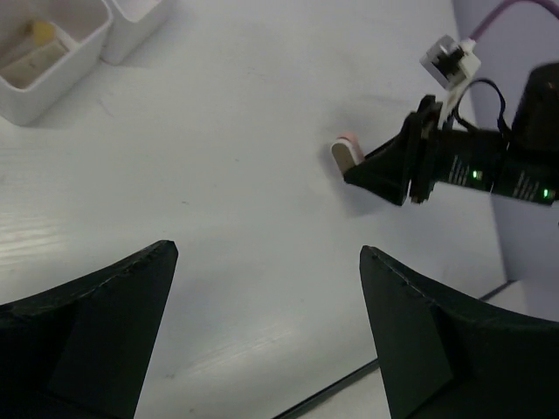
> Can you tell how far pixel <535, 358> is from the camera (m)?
~0.050 m
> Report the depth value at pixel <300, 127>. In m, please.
~0.438 m
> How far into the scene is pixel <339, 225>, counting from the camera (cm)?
~45.6 cm
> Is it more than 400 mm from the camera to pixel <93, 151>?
no
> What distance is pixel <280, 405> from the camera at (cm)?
~37.3 cm
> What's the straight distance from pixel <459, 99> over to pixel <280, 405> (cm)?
~36.7 cm
